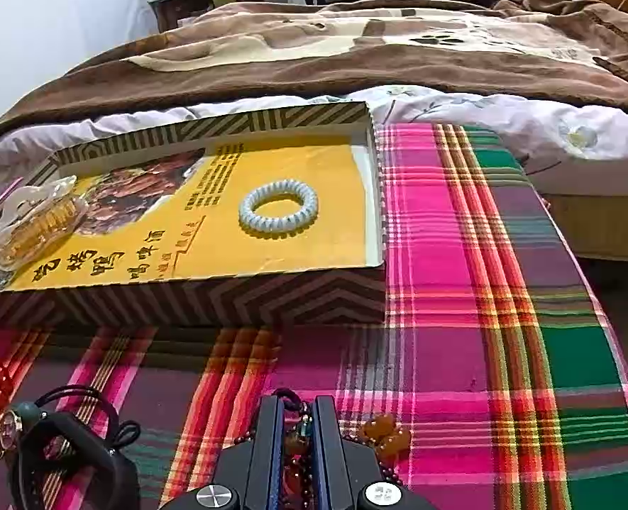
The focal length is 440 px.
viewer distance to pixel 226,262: 254 millimetres
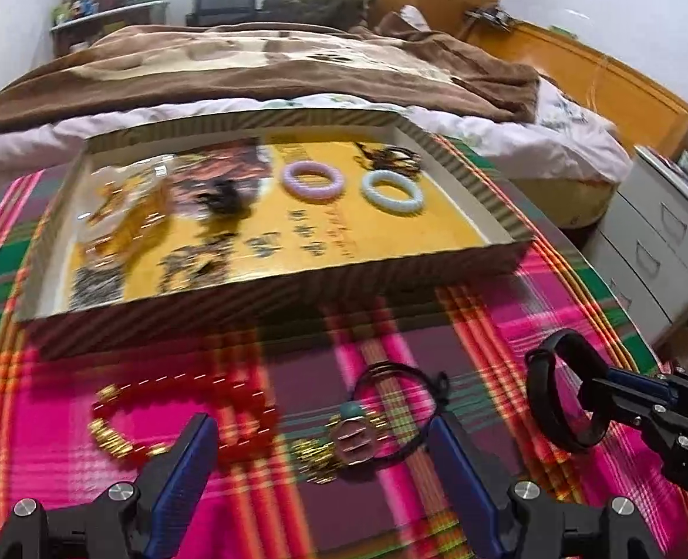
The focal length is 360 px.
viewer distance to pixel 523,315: 225 millimetres
